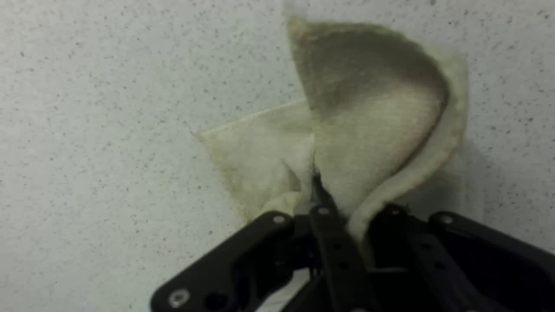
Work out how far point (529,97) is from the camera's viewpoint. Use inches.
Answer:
6.1 in
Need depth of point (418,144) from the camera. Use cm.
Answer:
13.8 cm
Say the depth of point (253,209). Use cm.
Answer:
20.1 cm
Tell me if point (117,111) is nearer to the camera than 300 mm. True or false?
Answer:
True
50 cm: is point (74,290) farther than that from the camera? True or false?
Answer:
False
